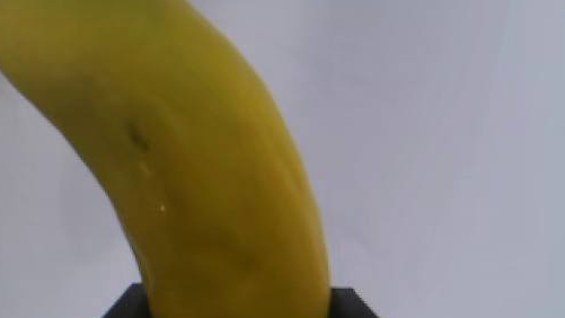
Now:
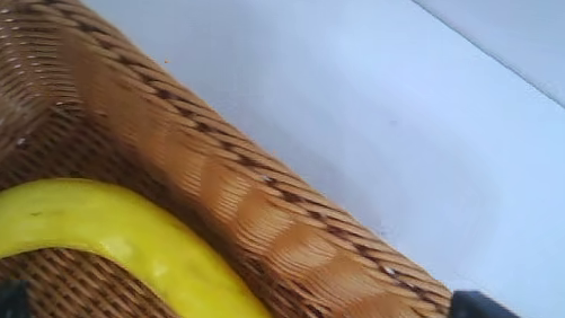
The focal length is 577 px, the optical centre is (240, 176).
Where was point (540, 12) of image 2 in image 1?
out of view
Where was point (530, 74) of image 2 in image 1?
out of view
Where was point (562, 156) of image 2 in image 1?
out of view
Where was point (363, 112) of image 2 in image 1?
out of view
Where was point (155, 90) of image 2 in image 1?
out of view
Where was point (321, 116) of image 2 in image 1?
out of view
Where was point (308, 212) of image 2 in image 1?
out of view
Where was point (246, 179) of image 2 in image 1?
out of view
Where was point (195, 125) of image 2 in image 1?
out of view
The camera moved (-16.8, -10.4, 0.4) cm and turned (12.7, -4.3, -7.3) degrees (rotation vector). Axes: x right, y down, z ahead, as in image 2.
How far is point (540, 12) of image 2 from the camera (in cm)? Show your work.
Same point in image 1: out of view, so can't triangulate
Depth by eye ~ 30.5 cm
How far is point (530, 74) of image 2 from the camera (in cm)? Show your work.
Same point in image 1: out of view, so can't triangulate
Depth by eye ~ 35.0 cm
